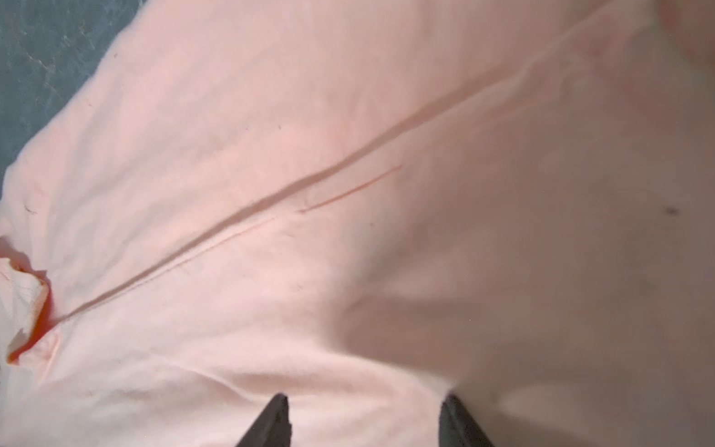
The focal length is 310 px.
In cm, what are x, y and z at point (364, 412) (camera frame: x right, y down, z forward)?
(0.3, 6.9, 11.6)

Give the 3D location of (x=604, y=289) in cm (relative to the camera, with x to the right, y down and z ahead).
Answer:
(6.3, 1.6, 7.5)

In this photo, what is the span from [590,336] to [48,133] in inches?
13.30

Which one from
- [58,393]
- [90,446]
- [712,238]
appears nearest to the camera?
[712,238]

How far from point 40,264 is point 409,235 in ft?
1.050

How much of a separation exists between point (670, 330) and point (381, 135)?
88 mm

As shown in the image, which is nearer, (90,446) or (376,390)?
(376,390)

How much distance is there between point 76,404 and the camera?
244 millimetres

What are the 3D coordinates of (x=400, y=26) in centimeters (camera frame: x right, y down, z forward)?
(1.3, -5.5, 9.3)

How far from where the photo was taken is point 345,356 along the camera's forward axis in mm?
117

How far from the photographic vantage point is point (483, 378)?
0.092 meters

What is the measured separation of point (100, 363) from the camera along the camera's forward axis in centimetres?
21.0

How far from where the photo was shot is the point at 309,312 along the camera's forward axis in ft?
0.401

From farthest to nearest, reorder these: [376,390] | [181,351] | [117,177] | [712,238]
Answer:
1. [117,177]
2. [181,351]
3. [376,390]
4. [712,238]

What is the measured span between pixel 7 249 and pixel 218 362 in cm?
30.9

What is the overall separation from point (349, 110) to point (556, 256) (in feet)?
0.244

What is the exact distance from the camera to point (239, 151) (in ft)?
0.416

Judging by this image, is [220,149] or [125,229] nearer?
[220,149]

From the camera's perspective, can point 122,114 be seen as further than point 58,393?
No

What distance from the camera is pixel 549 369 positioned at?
3.26 inches

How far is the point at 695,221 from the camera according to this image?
0.066 m

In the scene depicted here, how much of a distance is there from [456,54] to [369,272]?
0.226 feet

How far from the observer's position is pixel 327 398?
0.124 metres
